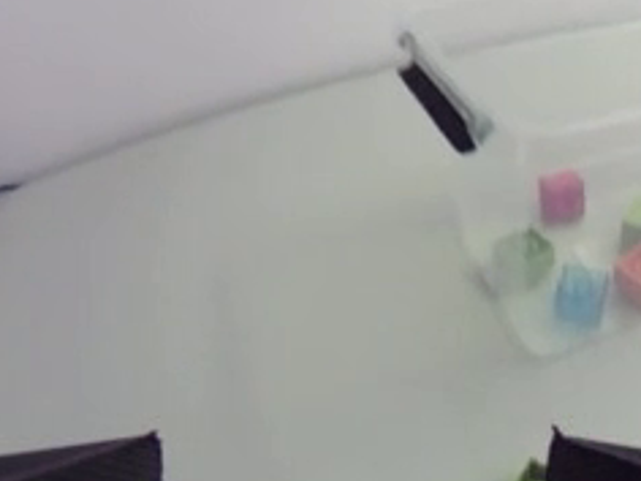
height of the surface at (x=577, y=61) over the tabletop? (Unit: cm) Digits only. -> 11.6
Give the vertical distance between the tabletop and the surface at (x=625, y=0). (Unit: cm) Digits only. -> 16.0
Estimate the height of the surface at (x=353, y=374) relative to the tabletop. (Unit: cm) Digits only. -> 0.0
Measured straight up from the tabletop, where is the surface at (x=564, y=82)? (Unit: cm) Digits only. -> 10.1
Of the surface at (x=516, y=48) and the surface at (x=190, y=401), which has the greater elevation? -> surface at (x=516, y=48)
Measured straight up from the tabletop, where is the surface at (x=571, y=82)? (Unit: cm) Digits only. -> 10.0
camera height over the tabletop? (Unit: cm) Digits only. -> 31.3
